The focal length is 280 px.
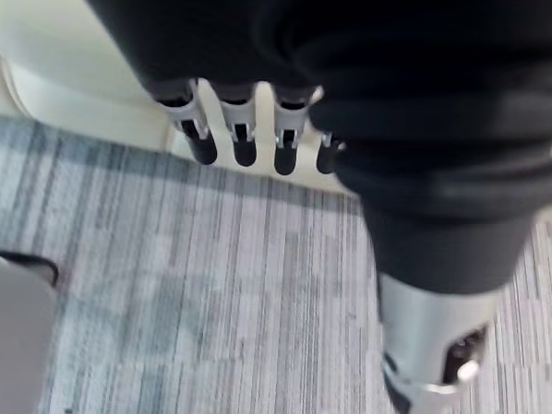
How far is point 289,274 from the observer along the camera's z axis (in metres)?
0.65

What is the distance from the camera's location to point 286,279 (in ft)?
2.10

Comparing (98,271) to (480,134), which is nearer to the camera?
(480,134)

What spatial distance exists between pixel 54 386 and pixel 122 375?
99 mm

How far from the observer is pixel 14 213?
48.9 cm

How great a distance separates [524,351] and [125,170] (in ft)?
4.18

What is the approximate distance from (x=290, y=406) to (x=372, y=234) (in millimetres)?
680

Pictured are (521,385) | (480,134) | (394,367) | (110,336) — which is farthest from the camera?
(521,385)

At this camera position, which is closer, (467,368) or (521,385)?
(467,368)

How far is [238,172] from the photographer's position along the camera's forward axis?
0.65m

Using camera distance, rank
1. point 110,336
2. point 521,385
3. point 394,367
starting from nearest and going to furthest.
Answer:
1. point 394,367
2. point 110,336
3. point 521,385

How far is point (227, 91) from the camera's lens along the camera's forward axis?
0.13 meters

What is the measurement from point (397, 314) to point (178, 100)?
0.12m

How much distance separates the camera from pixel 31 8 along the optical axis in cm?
24.2

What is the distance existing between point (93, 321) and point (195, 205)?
0.27m

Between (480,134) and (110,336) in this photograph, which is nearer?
(480,134)

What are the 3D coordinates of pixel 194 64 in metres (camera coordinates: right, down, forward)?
(-0.022, -0.039, 0.079)

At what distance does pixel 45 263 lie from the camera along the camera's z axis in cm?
48.8

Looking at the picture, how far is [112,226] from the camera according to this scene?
1.753 feet

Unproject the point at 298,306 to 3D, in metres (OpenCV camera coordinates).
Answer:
(0.053, 0.233, 0.640)

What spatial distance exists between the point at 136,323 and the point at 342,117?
0.58 m

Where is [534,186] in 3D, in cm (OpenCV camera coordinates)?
(4.1, -0.3, 4.3)

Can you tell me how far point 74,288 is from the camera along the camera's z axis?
49.5 cm
